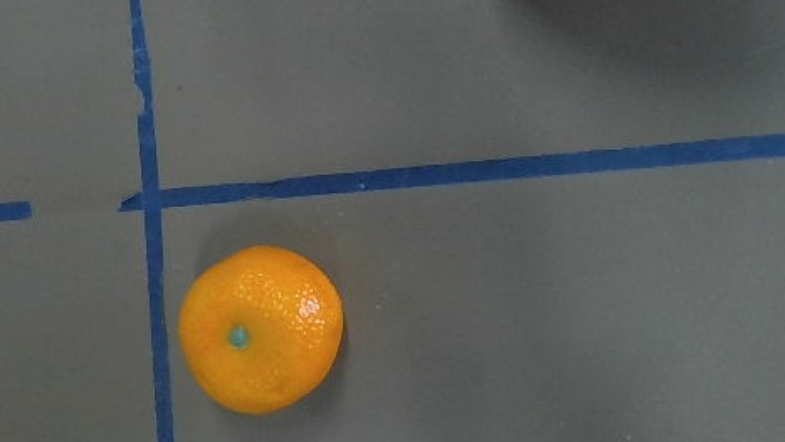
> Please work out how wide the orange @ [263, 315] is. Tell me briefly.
Probably around 7.3 centimeters.
